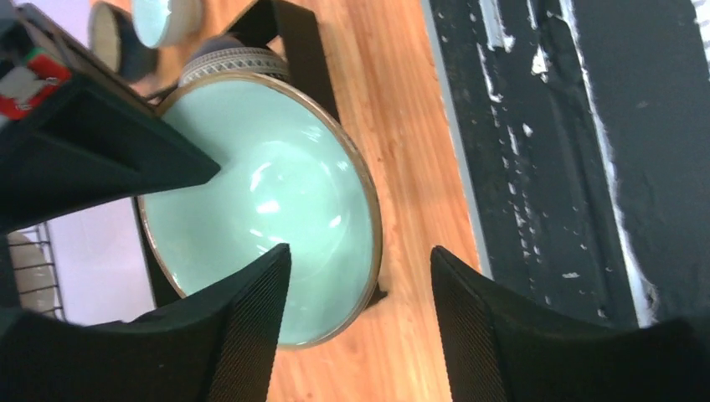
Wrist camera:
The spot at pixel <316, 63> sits 13 in from the camera.
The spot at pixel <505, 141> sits 10 in from the camera.
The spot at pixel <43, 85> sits 4 in from the camera.
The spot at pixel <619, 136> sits 9 in from the camera.
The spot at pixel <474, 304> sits 3 in from the camera.
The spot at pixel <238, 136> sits 7 in from the camera.
